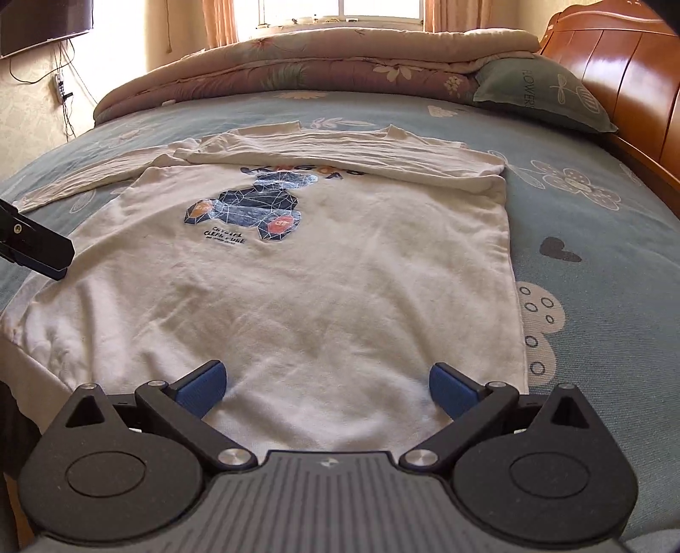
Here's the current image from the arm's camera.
Query: How far back from the lens is the surface at (184,131)? [cm] Number only.
Result: 52.8
Query: distance camera the surface at (156,353)
[cm] Number only.
Result: 15.4
Query: Checking: how far is the surface at (485,47) from my camera right now? [cm] Number only.
Result: 64.6
Query: camera to the surface at (137,135) distance pls
[cm] Number only.
Result: 59.7
Query: depth from camera for the surface at (153,162)
[cm] Number only.
Result: 35.9
Query: How far off is the surface at (232,27) from whoever took this picture? [cm] Number only.
Result: 178.1
Query: Find the distance between the surface at (547,337) and the camera. [cm] Number only.
Result: 15.5
Query: How much is the distance from the surface at (547,337) to the surface at (137,135)? [cm] Number only.
Result: 84.6
